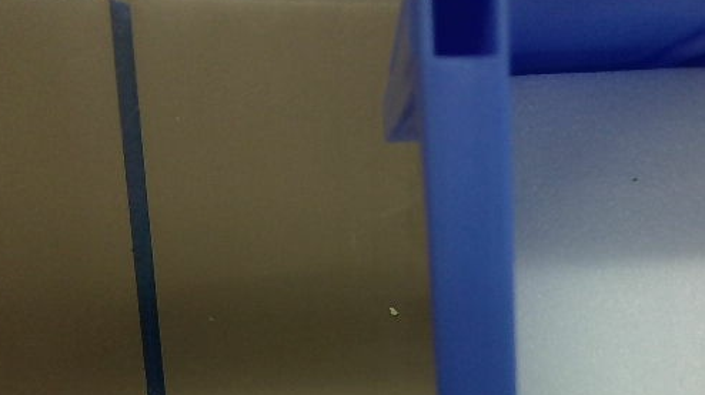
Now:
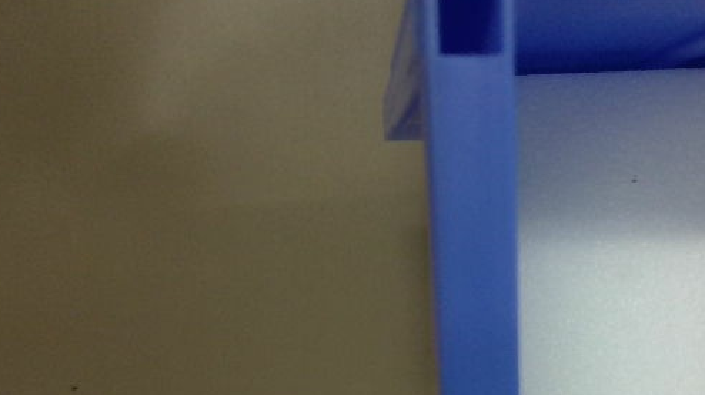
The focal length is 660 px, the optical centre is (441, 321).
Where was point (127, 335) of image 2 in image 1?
out of view
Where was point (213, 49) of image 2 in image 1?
out of view
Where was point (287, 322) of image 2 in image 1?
out of view
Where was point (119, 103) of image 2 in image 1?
out of view
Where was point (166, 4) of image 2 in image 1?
out of view
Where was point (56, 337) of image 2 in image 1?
out of view
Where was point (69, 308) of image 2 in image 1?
out of view
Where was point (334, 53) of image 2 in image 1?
out of view
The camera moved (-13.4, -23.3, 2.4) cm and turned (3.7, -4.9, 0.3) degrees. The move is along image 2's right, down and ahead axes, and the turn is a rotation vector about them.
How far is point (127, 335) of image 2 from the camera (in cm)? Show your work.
Same point in image 1: out of view, so can't triangulate
Depth by eye ≈ 32.3 cm
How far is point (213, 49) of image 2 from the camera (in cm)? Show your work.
Same point in image 1: out of view, so can't triangulate
Depth by eye ≈ 29.8 cm
